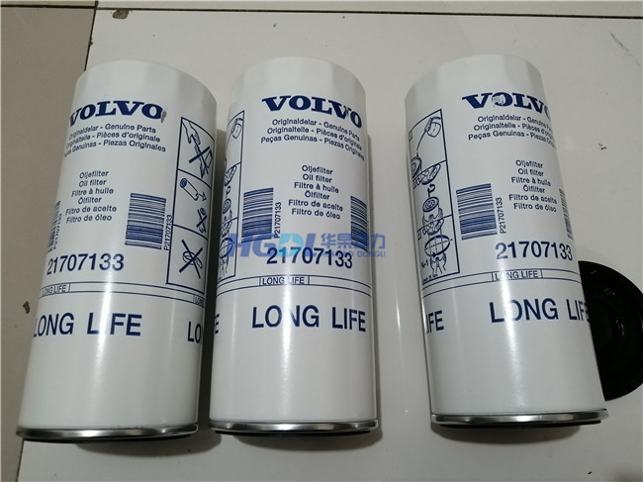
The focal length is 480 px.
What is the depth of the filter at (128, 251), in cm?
35.8
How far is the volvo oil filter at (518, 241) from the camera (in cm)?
36.4
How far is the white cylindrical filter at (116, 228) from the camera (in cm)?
35.8
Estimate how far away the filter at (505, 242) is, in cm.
36.4
